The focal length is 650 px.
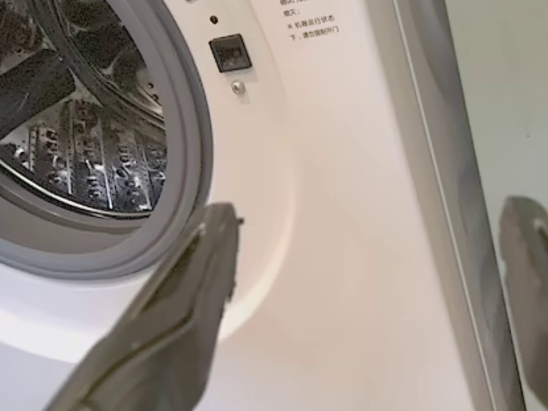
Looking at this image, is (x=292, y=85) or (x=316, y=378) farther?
(x=316, y=378)

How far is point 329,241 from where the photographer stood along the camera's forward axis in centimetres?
43.9

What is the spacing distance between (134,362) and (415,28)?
305mm

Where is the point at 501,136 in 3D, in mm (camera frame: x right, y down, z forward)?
(130, -38, 357)

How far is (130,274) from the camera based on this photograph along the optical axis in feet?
1.832

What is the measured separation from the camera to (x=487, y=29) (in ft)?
1.056

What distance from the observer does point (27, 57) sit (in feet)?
2.525

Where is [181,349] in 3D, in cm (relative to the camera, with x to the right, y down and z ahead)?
(-1.1, 1.7, 8.3)

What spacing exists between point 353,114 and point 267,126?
0.224 feet

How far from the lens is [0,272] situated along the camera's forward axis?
0.619 metres

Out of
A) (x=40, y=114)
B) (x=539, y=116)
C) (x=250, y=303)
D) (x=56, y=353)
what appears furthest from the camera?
(x=40, y=114)

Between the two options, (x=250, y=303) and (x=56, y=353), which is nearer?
(x=250, y=303)

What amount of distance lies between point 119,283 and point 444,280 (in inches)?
11.01

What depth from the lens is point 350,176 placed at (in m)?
0.401

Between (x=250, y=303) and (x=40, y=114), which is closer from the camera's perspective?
(x=250, y=303)

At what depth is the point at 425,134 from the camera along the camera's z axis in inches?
14.95

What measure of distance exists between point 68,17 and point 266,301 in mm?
490

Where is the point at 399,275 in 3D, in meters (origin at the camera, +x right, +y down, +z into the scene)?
(0.085, 0.047, 0.437)

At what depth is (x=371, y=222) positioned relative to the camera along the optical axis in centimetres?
41.7

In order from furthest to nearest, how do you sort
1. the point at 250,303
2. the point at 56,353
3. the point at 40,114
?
the point at 40,114 > the point at 56,353 > the point at 250,303

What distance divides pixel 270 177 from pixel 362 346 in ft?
0.487

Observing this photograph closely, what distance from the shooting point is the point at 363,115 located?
37.2cm

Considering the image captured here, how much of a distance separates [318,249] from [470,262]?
0.338 ft
